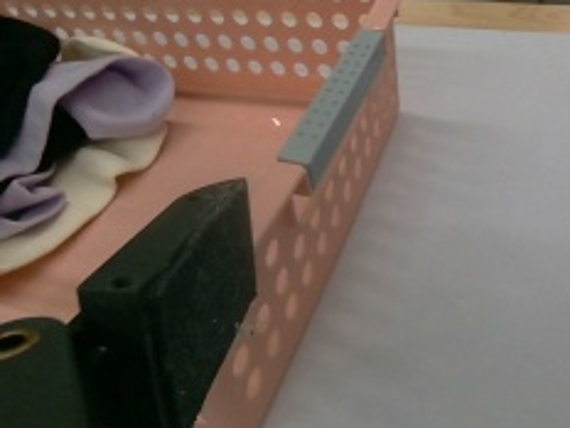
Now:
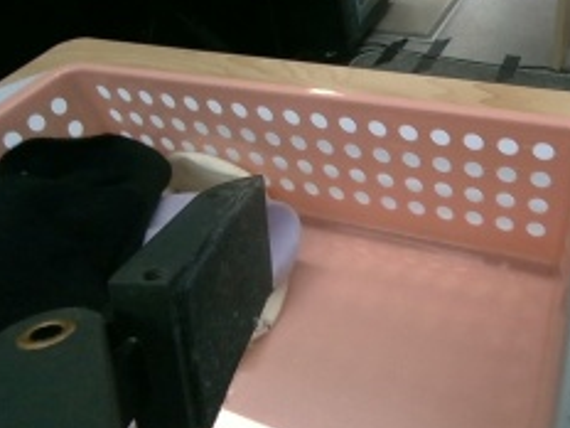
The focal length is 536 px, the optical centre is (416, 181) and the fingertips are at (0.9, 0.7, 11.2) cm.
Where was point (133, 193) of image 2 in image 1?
[19, 52]
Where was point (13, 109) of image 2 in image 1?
out of view
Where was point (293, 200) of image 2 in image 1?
[177, 78]
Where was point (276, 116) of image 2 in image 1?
out of view
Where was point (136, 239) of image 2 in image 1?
[23, 90]
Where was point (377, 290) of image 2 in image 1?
[242, 136]
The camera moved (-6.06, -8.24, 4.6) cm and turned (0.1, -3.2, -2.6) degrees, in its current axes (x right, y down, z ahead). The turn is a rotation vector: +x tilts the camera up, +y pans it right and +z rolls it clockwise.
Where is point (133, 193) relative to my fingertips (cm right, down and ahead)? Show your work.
In image 1: (19, 52)
Lens distortion: small
Corrected for the turn = (19, 52) rotated by (-0.1, 3.2, 2.6) degrees = (70, 41)
Shift in y = 41 - 193 = -152 px
Pixels from centre = 41 - 181 = -140 px
Depth = (focal length · move down - pixels from centre · move ahead) / shift = (536 · (-8.24) - (-140) · 4.6) / (-152) = (-4416.64 - (-644)) / (-152) = -3772.64 / (-152) = 24.8 cm
Right of the camera = (x - centre x) · depth / focal length = (133 - 416) · 24.8 / 536 = -13.1 cm
Down from the camera = (y - centre y) · depth / focal length = (193 - 181) · 24.8 / 536 = 0.6 cm
From the fingertips = (right, down, depth) - fingertips = (-13.1, 0.6, 24.8) - (0.9, 0.7, 11.2) = (-14.0, -0.1, 13.6) cm
If I closed now, would that point be between the fingertips? no
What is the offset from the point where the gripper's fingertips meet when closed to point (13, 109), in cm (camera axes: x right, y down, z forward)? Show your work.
In image 1: out of view, so can't triangulate
Estimated depth ≈ 27.0 cm
Right of the camera ≈ -20.5 cm
Down from the camera ≈ -3.7 cm
From the fingertips = (right, down, depth) - fingertips = (-20.5, -3.7, 27.0) - (0.9, 0.7, 11.2) = (-21.4, -4.4, 15.8) cm
If I closed now, would that point be between the fingertips? no
